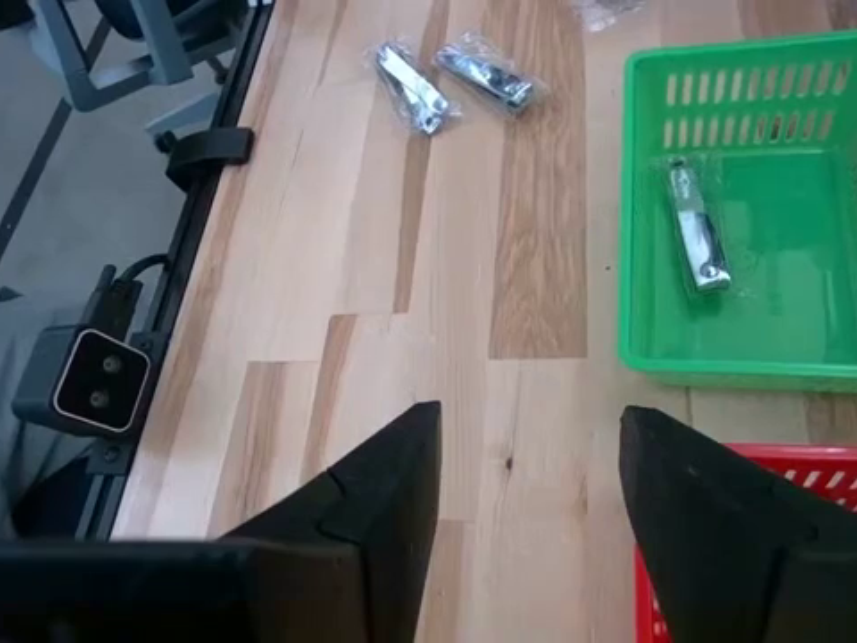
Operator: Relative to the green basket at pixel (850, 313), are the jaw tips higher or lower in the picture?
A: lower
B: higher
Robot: A
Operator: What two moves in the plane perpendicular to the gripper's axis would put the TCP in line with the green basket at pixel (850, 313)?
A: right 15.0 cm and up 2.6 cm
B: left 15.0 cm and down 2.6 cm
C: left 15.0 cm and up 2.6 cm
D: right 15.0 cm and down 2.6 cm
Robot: D
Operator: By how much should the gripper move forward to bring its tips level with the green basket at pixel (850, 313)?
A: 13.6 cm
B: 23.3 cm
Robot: A
